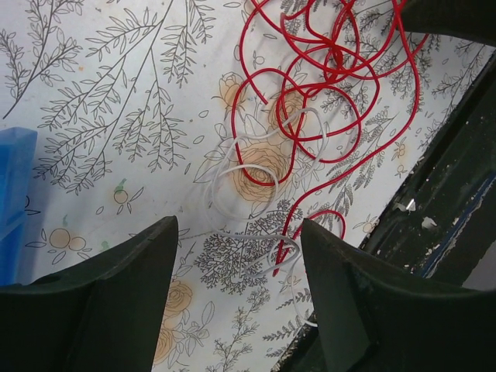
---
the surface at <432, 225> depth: 26.6cm
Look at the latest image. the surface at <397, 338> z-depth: 6.0cm
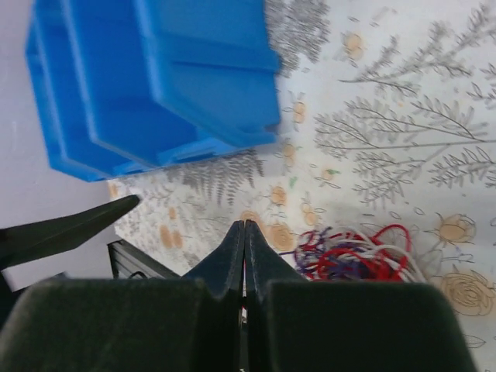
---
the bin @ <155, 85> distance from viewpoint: 18.0cm
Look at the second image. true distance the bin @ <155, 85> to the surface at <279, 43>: 11.9cm
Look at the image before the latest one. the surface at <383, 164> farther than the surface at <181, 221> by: 3.1cm
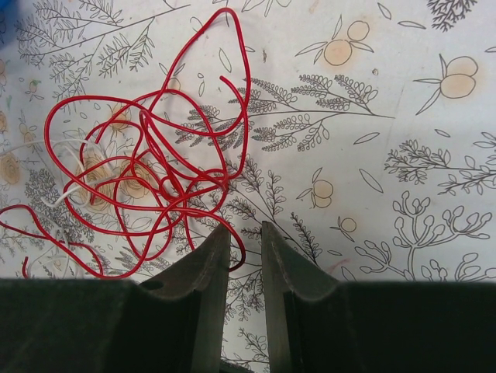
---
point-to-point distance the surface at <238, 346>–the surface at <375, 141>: 14.1cm
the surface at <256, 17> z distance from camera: 14.2cm
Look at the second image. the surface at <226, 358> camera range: 6.6cm
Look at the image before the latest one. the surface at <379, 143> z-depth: 20.1cm
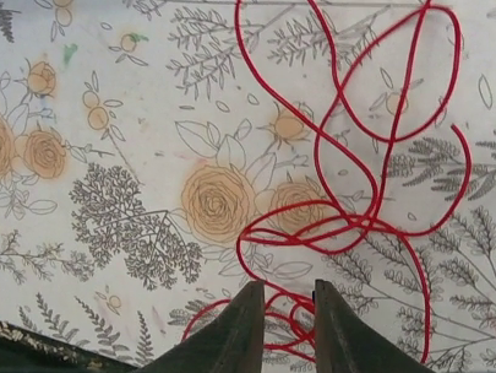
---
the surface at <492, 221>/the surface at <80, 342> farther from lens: The surface at <80, 342>
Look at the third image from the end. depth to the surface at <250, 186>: 30.6cm
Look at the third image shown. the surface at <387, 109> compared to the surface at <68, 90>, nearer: The surface at <387, 109>
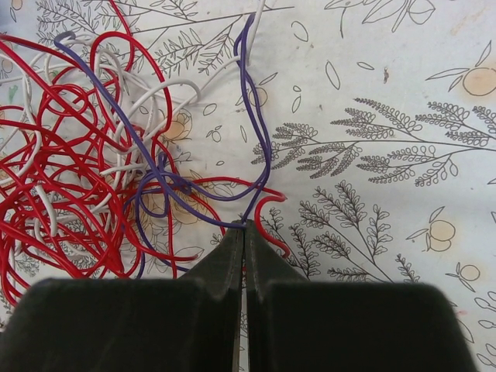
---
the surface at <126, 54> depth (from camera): 16.4cm
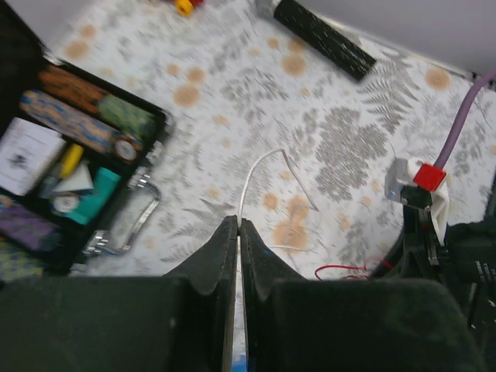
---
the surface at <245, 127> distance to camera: 45.7cm
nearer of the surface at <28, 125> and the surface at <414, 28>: The surface at <28, 125>
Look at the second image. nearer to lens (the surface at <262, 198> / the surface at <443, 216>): The surface at <443, 216>
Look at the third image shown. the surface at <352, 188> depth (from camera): 13.7cm
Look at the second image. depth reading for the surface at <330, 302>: 3.3cm
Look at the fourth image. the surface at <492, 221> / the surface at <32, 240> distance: 25.1cm
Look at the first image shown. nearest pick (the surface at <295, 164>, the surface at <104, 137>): The surface at <104, 137>
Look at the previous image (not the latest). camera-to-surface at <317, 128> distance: 13.7cm
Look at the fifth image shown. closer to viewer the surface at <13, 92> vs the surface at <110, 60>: The surface at <110, 60>
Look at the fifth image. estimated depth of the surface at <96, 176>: 15.6cm
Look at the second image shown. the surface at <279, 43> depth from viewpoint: 24.6cm
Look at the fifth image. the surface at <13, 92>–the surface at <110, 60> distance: 8.4cm
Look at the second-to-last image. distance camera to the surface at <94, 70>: 15.8cm
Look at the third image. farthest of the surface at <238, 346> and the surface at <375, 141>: The surface at <238, 346>
